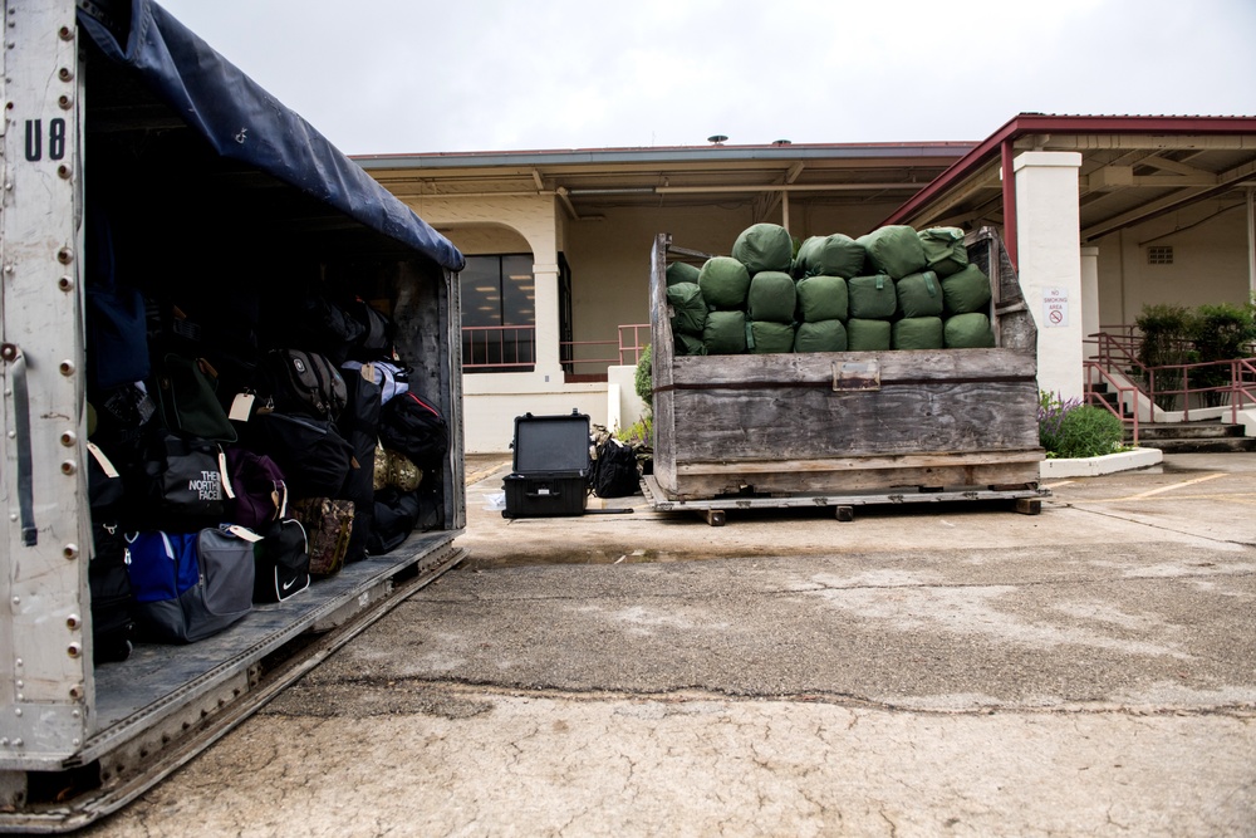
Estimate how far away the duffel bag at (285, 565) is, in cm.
346.5
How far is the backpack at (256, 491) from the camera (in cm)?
338.1
